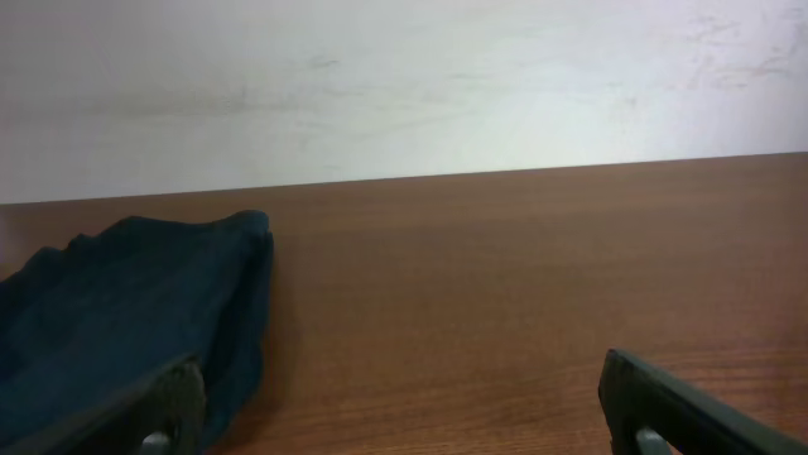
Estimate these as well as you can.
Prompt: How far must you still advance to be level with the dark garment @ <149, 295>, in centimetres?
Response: That'd be 19.7cm.

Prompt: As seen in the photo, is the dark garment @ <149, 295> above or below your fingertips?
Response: In the photo, the dark garment @ <149, 295> is above the fingertips.

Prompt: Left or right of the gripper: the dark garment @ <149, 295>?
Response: Left, as far as I can tell.

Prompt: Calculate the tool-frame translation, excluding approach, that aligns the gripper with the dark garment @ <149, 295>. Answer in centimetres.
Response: You'd move 20.5cm left and 11.9cm down.

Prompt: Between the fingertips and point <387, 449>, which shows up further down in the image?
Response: In the image, point <387, 449> appears further down.

